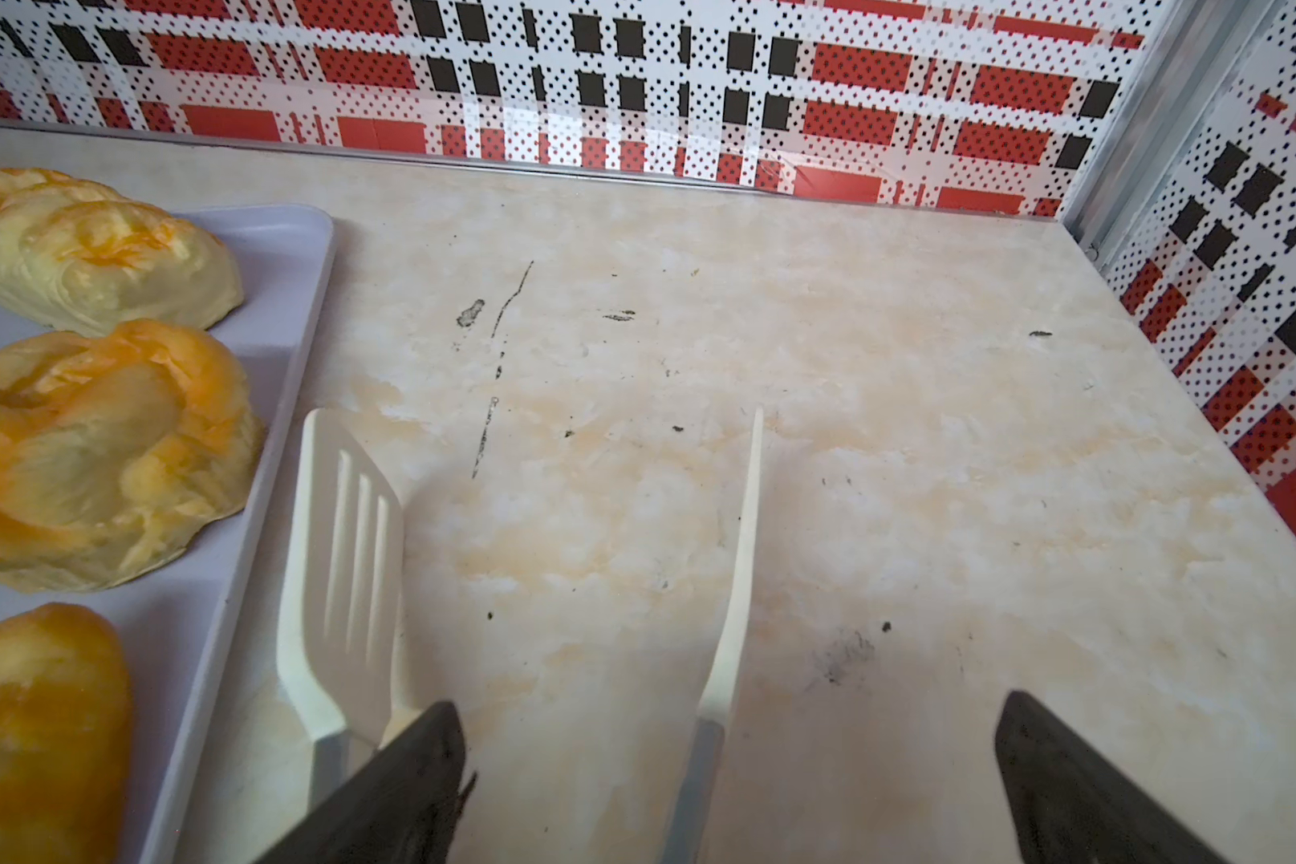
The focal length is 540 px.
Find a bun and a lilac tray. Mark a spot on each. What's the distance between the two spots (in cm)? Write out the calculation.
Bun: at (100, 436), depth ≈ 15.0 cm
Lilac tray: at (170, 613), depth ≈ 16.6 cm
Offset in the image plane ≈ 5.2 cm
Depth offset = 16.6 − 15.0 = 1.6 cm
Total distance = √(offset in the image plane² + depth offset²) = √(5.2² + 1.6²) = 5.4 cm
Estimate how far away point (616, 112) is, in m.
0.41
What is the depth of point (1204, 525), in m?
0.23
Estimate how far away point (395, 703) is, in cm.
16.0
